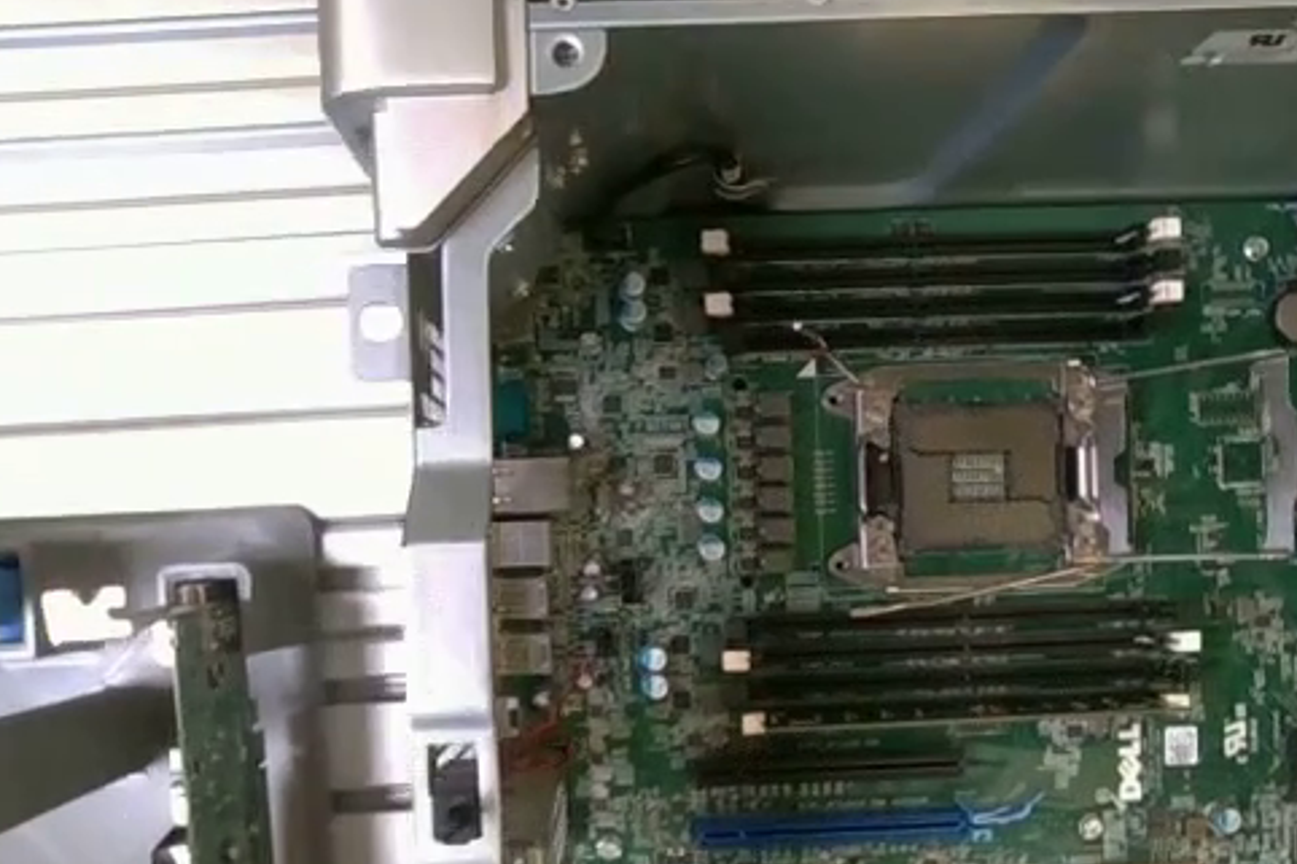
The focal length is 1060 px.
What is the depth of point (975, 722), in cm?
32.8
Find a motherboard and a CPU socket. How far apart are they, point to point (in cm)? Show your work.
Motherboard: at (940, 550), depth ≈ 35.4 cm
CPU socket: at (988, 464), depth ≈ 35.5 cm
Difference across the image ≈ 3.3 cm
Depth difference = 35.5 − 35.4 = 0.1 cm
Straight-line distance = √(difference across the image² + depth difference²) = √(3.3² + 0.1²) = 3.3 cm
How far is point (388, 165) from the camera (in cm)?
20.9
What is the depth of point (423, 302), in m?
0.221
